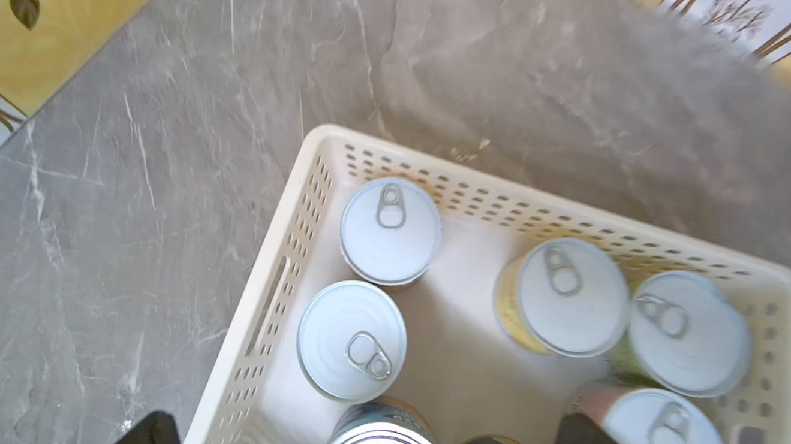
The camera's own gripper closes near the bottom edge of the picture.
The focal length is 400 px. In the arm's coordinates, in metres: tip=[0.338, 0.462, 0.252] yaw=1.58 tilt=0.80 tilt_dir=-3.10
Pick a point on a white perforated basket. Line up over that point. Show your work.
White perforated basket: at (265, 419)
Spot straight below the gripper: (367, 381)
Offset right in the picture ≈ -0.080 m
Offset up in the picture ≈ -0.029 m
Picture right, in the arm's axes = (cos(yaw), sin(yaw)) = (cos(1.58), sin(1.58)) = (-0.009, 1.000)
Picture up, in the arm's axes = (-sin(yaw), cos(yaw)) = (-1.000, -0.009)
Move = offset right · picture right + offset up · picture up = -0.080 · (-0.009, 1.000) + (-0.029) · (-1.000, -0.009) = (0.030, -0.080) m
Goal = tip + move = (0.338, 0.462) + (0.030, -0.080) = (0.368, 0.382) m
Length of the move = √(0.030² + (-0.080)²) = 0.085 m
Lined up before the move (within 0.02 m)? 0.085 ≥ 0.02, so no
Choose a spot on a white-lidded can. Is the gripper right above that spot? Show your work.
White-lidded can: at (390, 222)
Spot straight below the gripper: (367, 381)
Offset right in the picture ≈ 0.017 m
Offset up in the picture ≈ 0.101 m
Picture right, in the arm's axes = (cos(yaw), sin(yaw)) = (cos(1.58), sin(1.58)) = (-0.009, 1.000)
Picture up, in the arm's axes = (-sin(yaw), cos(yaw)) = (-1.000, -0.009)
Move = offset right · picture right + offset up · picture up = 0.017 · (-0.009, 1.000) + 0.101 · (-1.000, -0.009) = (-0.101, 0.016) m
Goal = tip + move = (0.338, 0.462) + (-0.101, 0.016) = (0.237, 0.478) m
Length of the move = √((-0.101)² + 0.016²) = 0.102 m
Lined up (within 0.02 m)? 0.102 ≥ 0.02, so no
